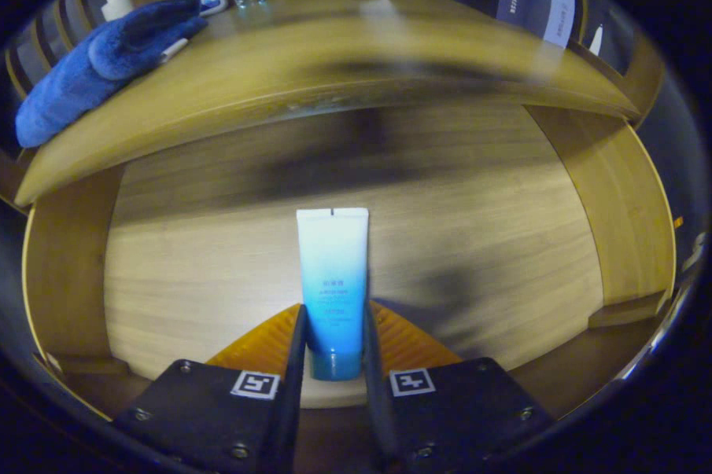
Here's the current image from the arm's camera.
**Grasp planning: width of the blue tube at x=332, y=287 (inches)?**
Approximately 1.5in.

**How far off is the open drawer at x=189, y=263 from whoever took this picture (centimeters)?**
Depth: 17.9cm.

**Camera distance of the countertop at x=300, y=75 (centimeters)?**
It's roughly 9.3cm from the lens.

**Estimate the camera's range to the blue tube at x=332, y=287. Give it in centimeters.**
13.6cm.

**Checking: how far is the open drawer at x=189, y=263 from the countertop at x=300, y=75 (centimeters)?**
Looks like 17.5cm.

